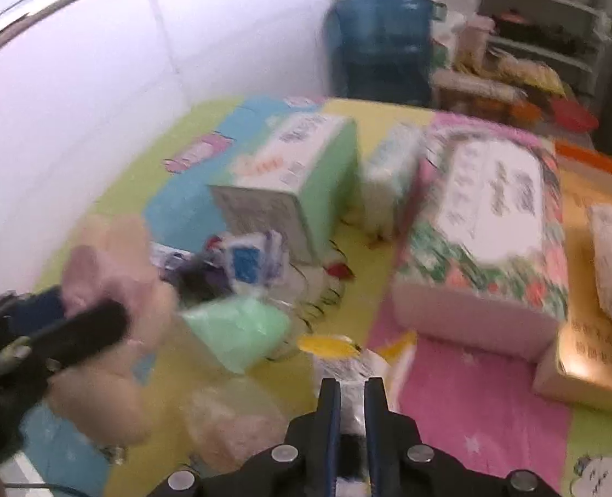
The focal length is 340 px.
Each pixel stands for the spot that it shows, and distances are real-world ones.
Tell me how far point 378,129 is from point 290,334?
0.234 meters

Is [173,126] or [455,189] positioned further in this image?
[173,126]

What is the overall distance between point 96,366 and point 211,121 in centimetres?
38.4

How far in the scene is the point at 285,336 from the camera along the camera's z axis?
7.68 inches

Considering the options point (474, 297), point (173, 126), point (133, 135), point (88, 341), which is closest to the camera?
point (88, 341)

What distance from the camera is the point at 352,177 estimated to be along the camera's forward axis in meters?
0.243

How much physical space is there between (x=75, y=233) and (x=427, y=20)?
2.980 ft

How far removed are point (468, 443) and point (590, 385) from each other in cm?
7.0

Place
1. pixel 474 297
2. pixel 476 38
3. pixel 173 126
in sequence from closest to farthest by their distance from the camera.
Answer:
pixel 474 297, pixel 173 126, pixel 476 38

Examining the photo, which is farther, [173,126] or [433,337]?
[173,126]

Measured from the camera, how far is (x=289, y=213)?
19.1 cm

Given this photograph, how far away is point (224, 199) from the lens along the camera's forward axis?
208mm

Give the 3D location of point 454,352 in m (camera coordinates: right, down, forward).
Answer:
(0.081, 0.056, 0.165)

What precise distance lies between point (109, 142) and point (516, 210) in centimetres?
46.4

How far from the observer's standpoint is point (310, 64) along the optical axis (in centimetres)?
77.4

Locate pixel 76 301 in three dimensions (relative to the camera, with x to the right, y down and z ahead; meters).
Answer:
(-0.100, 0.018, 0.120)

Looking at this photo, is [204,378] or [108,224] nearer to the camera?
[108,224]

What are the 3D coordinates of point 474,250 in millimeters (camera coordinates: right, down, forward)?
(76, -1, 139)

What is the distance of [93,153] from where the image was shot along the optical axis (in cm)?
37.0

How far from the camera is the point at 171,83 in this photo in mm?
450

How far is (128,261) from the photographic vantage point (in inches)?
4.96

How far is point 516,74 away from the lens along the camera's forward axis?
3.190 ft

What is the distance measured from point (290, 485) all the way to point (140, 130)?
492mm
